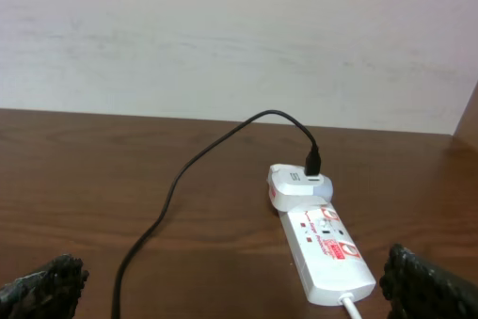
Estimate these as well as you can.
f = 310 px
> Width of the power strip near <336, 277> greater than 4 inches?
no
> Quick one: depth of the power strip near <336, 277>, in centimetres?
It's roughly 27.2 centimetres from the lens.
